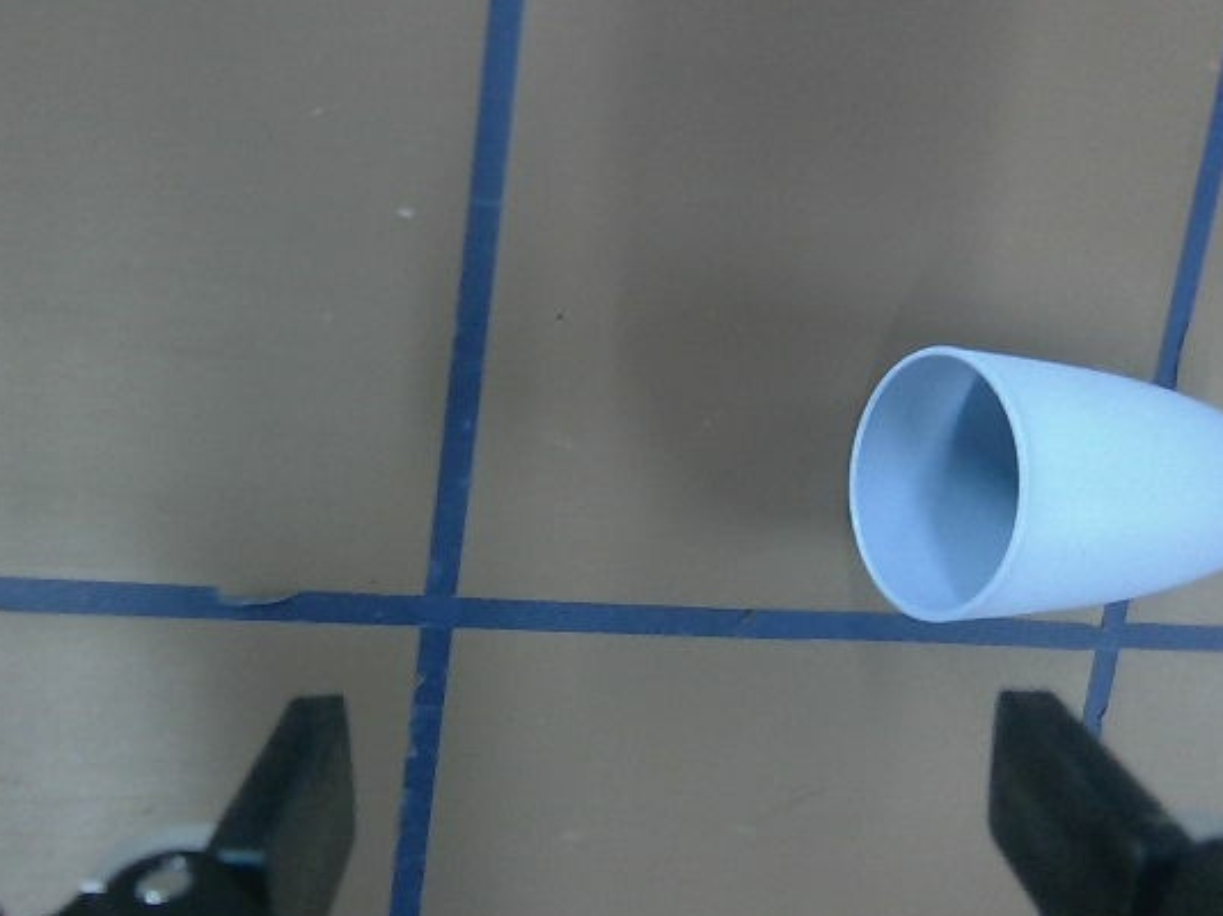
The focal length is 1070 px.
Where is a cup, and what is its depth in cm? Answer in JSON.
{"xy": [1125, 479], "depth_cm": 28.8}
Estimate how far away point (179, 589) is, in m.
0.307
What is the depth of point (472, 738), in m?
0.335
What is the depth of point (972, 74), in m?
0.331
